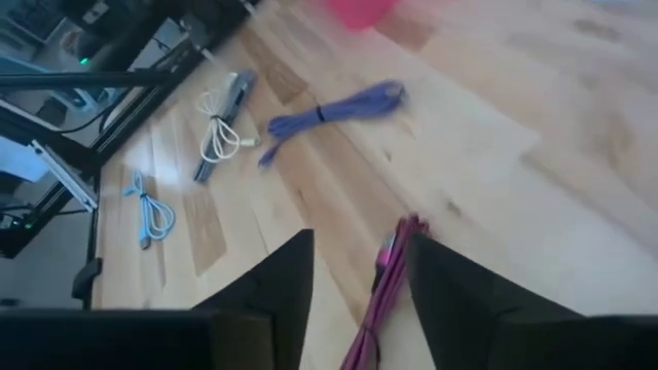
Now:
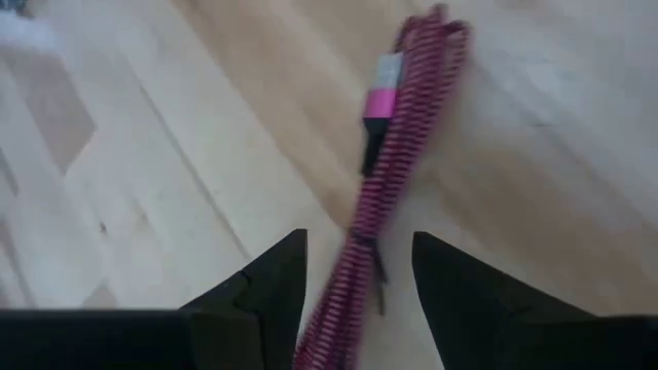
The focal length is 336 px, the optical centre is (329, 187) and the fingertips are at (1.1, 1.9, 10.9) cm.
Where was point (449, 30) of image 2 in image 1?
[419, 225]
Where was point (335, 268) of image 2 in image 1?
[351, 348]
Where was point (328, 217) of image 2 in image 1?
[352, 318]
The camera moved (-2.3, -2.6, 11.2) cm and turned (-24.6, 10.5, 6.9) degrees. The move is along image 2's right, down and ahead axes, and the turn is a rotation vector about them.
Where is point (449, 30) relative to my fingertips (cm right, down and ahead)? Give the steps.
In image 1: (419, 225)
Lens distortion: small
Without the rotation = (419, 225) rotated by (24.6, -10.5, -6.9) degrees = (353, 70)
Parallax in x = 353 − 449 = -96 px
Pixels from centre = 353 − 329 = 24 px
Depth = (focal length × move right − pixels from centre × move ahead) ÷ parallax = (336 × (-2.3) − 24 × 11.2) ÷ (-96) = (-772.8 − 268.8) ÷ (-96) = -1041.6 ÷ (-96) = 10.8 cm
Right of the camera = (x − centre x) × depth ÷ focal length = (449 − 329) × 10.8 ÷ 336 = 3.9 cm
Down from the camera = (y − centre y) × depth ÷ focal length = (30 − 187) × 10.8 ÷ 336 = -5.0 cm
From the fingertips = (right, down, depth) − fingertips = (3.9, -5.0, 10.8) − (1.1, 1.9, 10.9) = (2.8, -6.9, -0.1) cm
Would the fingertips close on that exact spot? no
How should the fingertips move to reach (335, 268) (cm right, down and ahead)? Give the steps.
In image 1: (351, 348)
Lens distortion: small
Without the rotation = (351, 348) rotated by (24.6, -10.5, -6.9) degrees = (298, 193)
Parallax in y = 193 − 268 = -75 px
Pixels from centre = 193 − 187 = 6 px
Depth = (focal length × move down − pixels from centre × move ahead) ÷ parallax = (336 × (-2.6) − 6 × 11.2) ÷ (-75) = (-873.6 − 67.2) ÷ (-75) = -940.8 ÷ (-75) = 12.5 cm
Right of the camera = (x − centre x) × depth ÷ focal length = (335 − 329) × 12.5 ÷ 336 = 0.2 cm
Down from the camera = (y − centre y) × depth ÷ focal length = (268 − 187) × 12.5 ÷ 336 = 3.0 cm
From the fingertips = (right, down, depth) − fingertips = (0.2, 3.0, 12.5) − (1.1, 1.9, 10.9) = (-0.9, 1.1, 1.6) cm
Would the fingertips close on that exact spot? maybe
